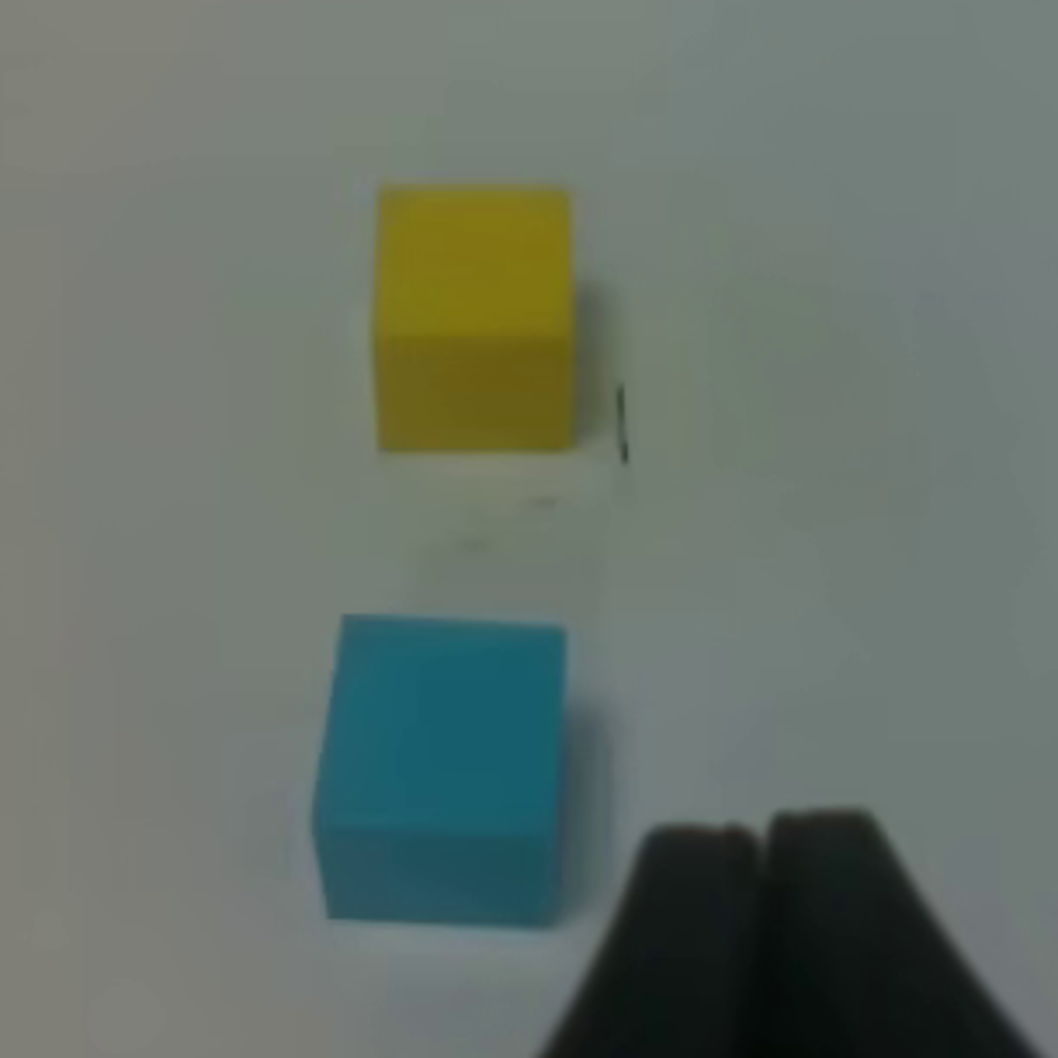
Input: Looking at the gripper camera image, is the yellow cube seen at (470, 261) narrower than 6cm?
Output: yes
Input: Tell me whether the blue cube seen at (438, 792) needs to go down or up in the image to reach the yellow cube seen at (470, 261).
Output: up
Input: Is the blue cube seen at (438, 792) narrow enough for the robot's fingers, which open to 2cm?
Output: no
